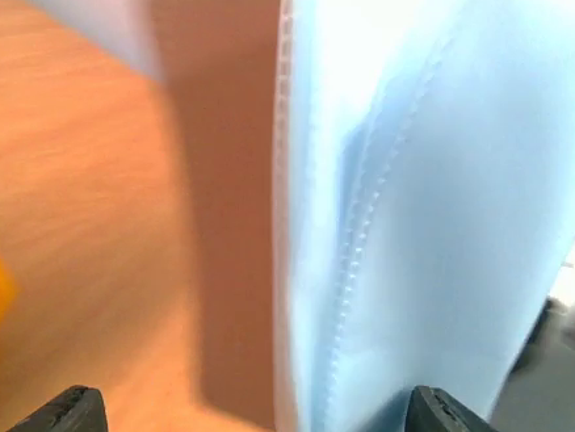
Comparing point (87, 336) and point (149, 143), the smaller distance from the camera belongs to point (87, 336).
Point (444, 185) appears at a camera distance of 96 mm.
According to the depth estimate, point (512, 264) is 104 mm from the camera.
